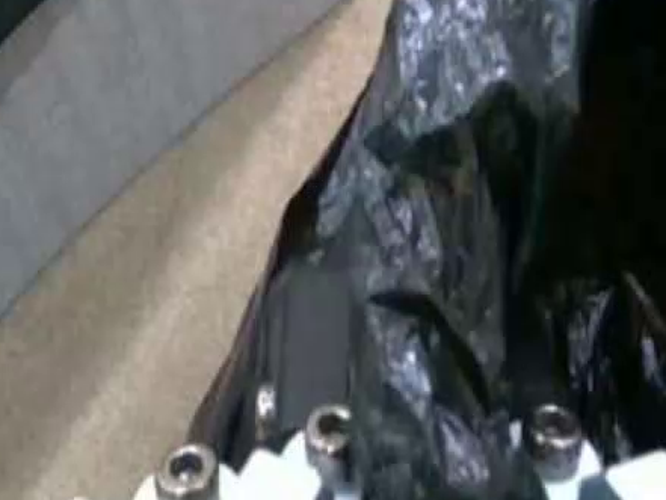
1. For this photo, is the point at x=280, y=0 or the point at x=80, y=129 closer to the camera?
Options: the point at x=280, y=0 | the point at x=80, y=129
the point at x=80, y=129
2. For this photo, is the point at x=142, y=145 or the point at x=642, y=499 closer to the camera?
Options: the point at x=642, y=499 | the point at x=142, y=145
the point at x=642, y=499
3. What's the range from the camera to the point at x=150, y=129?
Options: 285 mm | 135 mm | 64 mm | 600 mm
600 mm
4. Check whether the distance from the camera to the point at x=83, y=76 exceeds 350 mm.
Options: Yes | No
Yes
